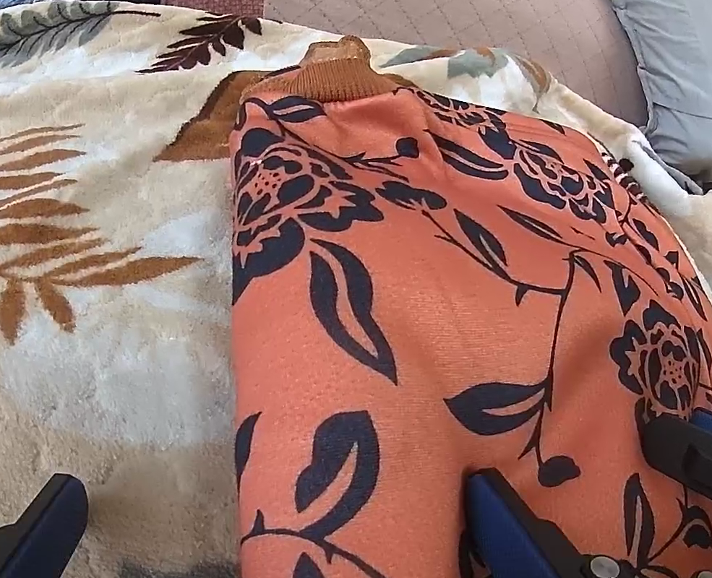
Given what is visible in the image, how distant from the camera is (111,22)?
0.258m

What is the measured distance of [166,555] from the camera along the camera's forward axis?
96mm

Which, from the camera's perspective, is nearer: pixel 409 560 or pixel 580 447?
pixel 409 560

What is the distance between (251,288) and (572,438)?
0.101 m

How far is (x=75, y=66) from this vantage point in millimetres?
245

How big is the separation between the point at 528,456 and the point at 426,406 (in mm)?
39

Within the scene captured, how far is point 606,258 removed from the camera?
161 mm

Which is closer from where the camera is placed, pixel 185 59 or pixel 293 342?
pixel 293 342

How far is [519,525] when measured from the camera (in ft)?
0.270

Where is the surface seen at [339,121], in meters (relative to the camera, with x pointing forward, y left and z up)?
(0.183, 0.005, 0.072)

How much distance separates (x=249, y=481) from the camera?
8.7cm

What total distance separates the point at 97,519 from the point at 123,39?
321 mm

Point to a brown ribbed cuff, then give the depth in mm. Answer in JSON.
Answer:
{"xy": [337, 74], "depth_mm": 184}

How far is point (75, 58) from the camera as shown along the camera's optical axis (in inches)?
9.83

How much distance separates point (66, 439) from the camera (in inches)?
4.16

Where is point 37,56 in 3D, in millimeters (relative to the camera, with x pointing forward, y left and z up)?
(243, 228, 193)

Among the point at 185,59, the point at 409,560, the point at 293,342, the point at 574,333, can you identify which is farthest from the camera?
the point at 185,59

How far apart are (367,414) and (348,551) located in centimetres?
2.9
